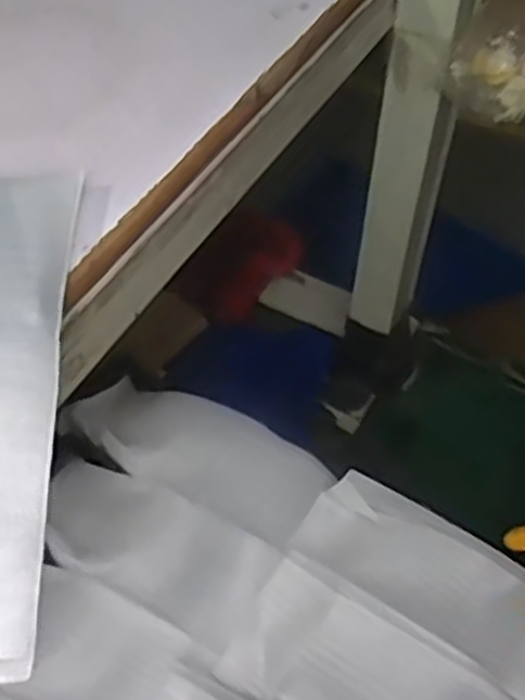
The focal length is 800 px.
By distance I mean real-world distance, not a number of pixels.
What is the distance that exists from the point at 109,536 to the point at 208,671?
11.6 centimetres

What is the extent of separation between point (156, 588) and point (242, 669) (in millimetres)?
78

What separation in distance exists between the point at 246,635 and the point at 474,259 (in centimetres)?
107.4

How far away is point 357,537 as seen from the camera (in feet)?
1.953

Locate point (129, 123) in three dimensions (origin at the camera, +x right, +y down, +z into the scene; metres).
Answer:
(-0.062, -0.106, 0.362)

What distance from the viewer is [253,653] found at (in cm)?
55.8

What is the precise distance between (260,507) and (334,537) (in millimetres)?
57

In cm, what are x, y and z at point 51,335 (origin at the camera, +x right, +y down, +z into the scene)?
(-7.5, -0.5, 28.0)

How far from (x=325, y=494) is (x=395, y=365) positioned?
263 mm

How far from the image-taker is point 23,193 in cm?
31.3

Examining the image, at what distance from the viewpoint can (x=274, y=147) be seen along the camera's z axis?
416mm

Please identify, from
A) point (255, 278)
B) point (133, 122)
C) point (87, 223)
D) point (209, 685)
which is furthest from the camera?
point (255, 278)

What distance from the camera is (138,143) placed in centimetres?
35.6

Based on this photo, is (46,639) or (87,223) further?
(46,639)

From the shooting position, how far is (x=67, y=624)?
0.559 meters

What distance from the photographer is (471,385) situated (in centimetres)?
84.6

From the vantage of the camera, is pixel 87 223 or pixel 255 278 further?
pixel 255 278

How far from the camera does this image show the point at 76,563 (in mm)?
585

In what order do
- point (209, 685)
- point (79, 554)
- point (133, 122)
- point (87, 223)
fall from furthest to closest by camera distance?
point (79, 554)
point (209, 685)
point (133, 122)
point (87, 223)

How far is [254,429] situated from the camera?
0.640 m

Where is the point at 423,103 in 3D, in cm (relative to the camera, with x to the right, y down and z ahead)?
(10.8, -16.6, 53.4)

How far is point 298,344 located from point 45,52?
525mm
